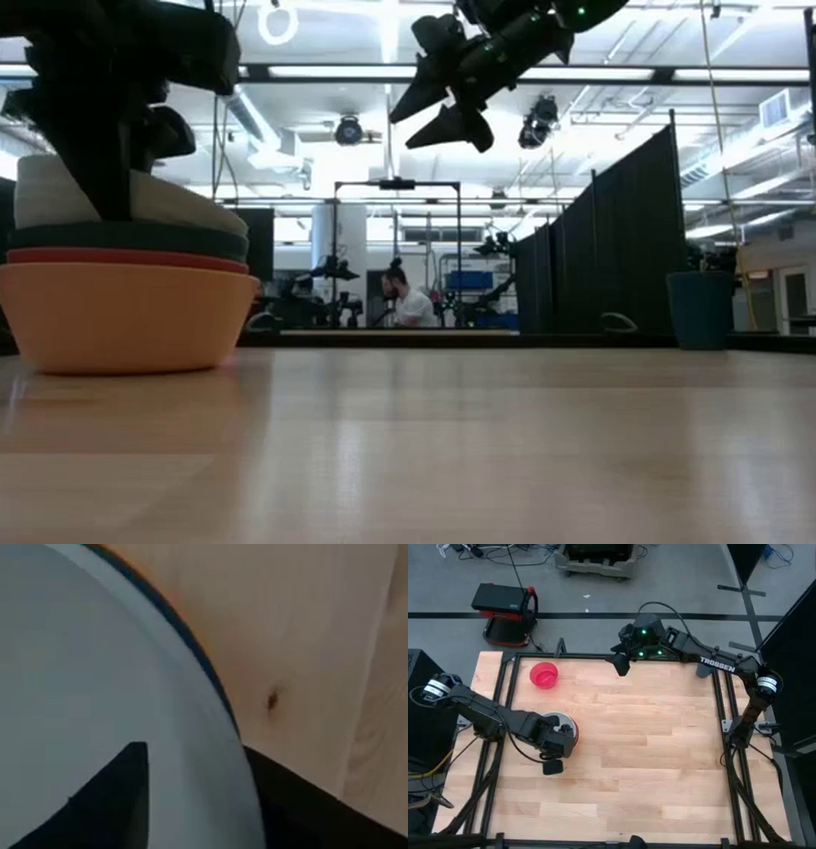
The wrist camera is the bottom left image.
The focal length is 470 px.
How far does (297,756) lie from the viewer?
0.671 feet

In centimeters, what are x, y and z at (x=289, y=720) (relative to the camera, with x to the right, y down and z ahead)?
(3.5, 1.0, 20.2)

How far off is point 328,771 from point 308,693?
0.035 metres

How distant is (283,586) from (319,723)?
59 mm

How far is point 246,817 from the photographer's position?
0.090 metres

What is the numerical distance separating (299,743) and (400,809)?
0.175 feet

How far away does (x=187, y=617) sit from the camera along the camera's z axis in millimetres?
190

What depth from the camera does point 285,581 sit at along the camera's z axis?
194 millimetres

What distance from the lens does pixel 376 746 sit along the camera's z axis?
209 mm

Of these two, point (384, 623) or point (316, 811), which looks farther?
point (384, 623)

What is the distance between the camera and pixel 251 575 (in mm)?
192

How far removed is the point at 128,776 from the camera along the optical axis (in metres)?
0.083

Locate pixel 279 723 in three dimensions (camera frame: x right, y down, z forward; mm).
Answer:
(31, 11, 201)

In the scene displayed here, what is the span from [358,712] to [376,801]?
0.040 m

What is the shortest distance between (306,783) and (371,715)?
0.132 m

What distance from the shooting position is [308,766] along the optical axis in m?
0.206

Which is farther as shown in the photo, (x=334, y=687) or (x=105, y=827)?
(x=334, y=687)

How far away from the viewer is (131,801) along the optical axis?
0.242 feet

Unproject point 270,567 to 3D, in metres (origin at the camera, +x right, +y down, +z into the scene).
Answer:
(0.026, -0.053, 0.192)

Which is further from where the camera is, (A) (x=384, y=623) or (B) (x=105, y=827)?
(A) (x=384, y=623)
